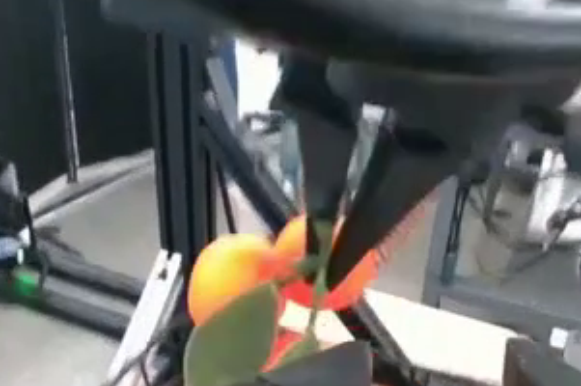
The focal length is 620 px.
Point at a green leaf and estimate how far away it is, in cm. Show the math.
Location: (230, 342)
Edge pixels: (185, 379), (277, 315)
Size in the image = √((277 - 185)² + (379 - 315)²) = 112 px
Actual size ≈ 4.4 cm
Depth = focal length · actual size / size in the image = 620 · 4.4 / 112 = 24.4 cm
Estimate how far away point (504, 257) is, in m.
1.80
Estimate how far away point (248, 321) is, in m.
0.24
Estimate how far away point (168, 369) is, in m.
0.51
